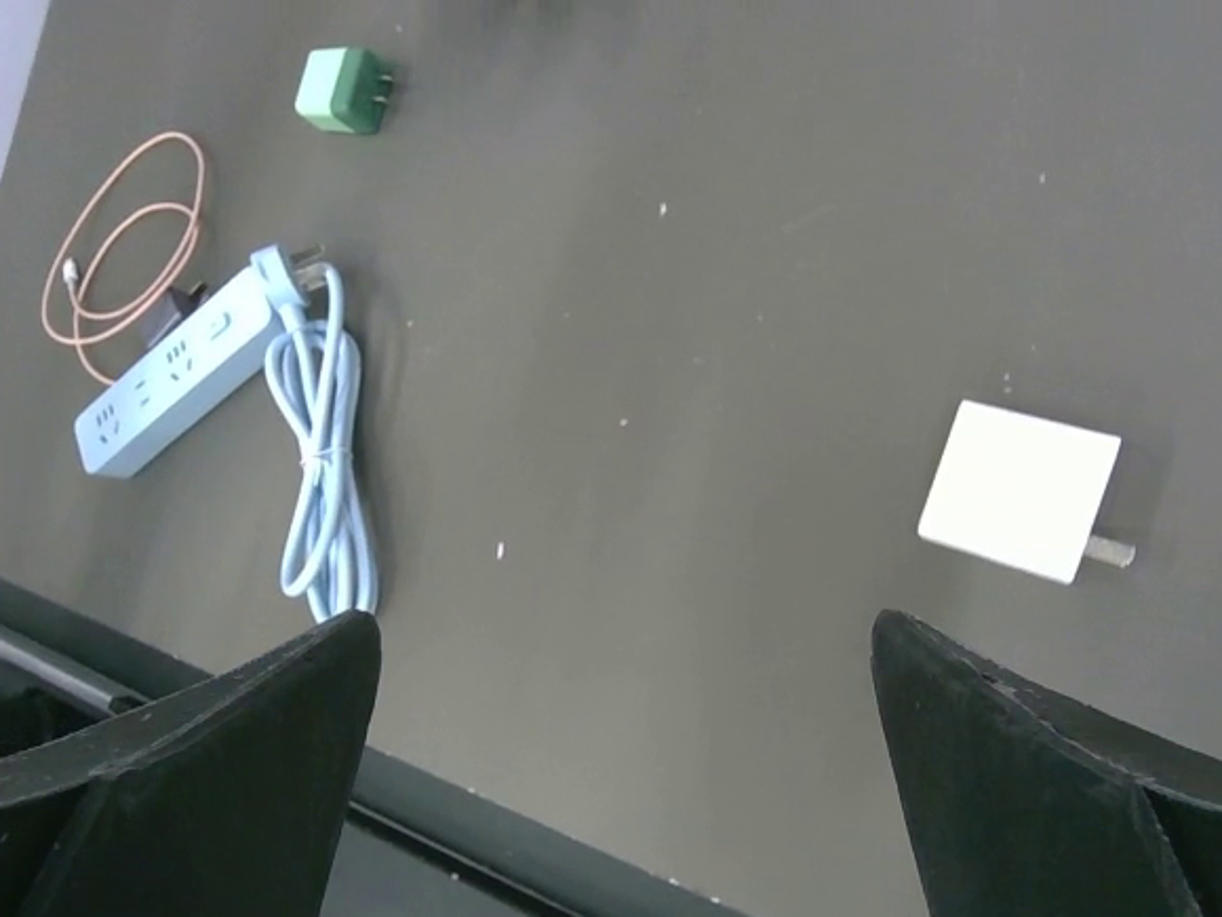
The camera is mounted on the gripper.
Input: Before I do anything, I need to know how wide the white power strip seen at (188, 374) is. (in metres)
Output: 0.050 m
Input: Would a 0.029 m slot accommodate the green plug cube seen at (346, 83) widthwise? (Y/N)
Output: N
